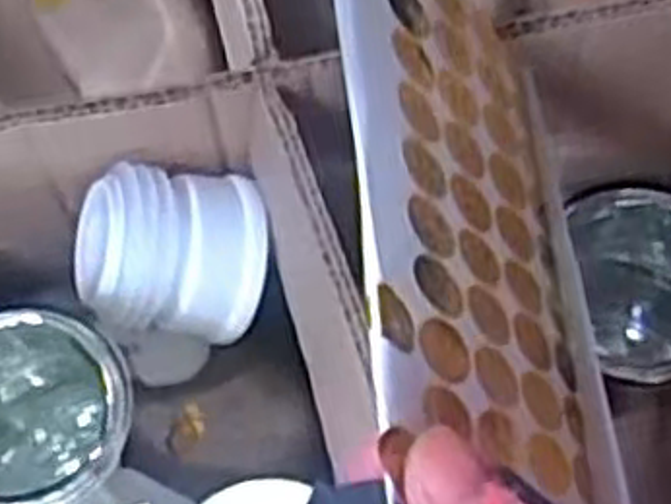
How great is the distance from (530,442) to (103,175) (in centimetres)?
14.5

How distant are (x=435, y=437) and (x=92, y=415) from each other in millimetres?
132

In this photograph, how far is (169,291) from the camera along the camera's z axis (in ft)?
1.058

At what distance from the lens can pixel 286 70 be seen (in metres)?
0.316

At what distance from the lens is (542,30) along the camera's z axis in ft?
1.047

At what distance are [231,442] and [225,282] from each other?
5.1cm

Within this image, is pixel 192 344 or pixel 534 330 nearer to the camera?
pixel 534 330

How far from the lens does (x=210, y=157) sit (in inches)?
13.30

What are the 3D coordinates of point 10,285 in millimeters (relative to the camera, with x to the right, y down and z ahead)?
(-95, 10, 379)

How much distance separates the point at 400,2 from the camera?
10.47 inches

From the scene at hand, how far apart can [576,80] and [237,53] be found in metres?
0.147

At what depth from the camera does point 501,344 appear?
24.2cm

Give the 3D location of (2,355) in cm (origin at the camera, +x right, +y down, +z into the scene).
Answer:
(-7.9, 2.5, 30.6)

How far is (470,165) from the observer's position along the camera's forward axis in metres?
0.264

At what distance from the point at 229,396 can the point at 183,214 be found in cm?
5.9

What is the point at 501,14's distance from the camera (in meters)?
0.377

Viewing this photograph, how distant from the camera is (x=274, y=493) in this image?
293mm

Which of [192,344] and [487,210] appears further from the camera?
[192,344]

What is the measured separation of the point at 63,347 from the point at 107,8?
0.461 feet

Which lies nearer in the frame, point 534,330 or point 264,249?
point 534,330

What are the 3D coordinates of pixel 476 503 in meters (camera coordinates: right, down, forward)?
(0.021, 0.038, 0.189)
